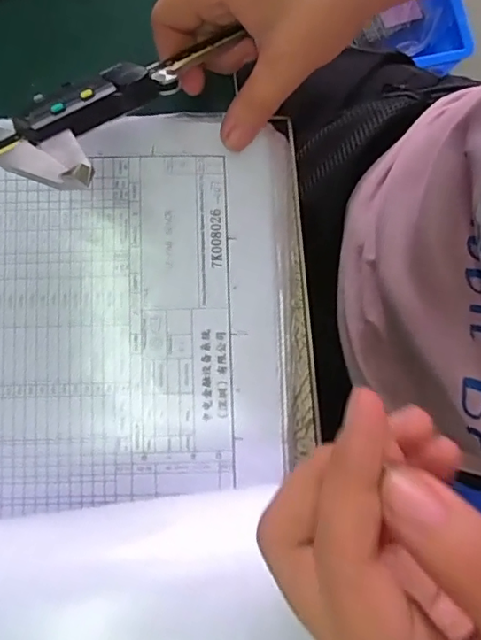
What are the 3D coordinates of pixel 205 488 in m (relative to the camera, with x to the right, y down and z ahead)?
(-0.018, 0.072, 0.280)

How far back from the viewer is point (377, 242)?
1.246ft

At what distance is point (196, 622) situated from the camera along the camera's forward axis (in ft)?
0.813

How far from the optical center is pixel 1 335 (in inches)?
10.44

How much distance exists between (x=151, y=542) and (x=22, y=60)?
0.245m

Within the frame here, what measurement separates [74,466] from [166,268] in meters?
0.100

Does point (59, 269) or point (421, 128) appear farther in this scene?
point (421, 128)

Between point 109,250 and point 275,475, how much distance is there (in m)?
0.130

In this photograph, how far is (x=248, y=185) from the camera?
265 mm

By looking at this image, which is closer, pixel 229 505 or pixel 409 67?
pixel 229 505

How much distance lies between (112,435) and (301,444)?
9.4 centimetres

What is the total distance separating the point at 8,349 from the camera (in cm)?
26.6

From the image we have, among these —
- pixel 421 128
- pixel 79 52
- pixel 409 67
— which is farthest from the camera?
pixel 409 67

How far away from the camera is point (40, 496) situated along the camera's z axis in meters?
0.276

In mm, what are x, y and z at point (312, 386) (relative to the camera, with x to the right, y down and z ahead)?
(35, 29, 297)

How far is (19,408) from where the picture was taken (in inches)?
10.61

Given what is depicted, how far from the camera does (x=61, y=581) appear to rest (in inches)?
9.57

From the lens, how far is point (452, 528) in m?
0.161

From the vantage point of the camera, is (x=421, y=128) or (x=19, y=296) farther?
(x=421, y=128)

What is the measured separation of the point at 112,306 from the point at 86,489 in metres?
0.084

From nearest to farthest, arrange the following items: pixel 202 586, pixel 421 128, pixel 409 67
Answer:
pixel 202 586, pixel 421 128, pixel 409 67

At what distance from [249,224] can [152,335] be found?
0.070 metres

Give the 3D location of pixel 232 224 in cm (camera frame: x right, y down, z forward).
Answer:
(-0.5, -4.9, 26.6)
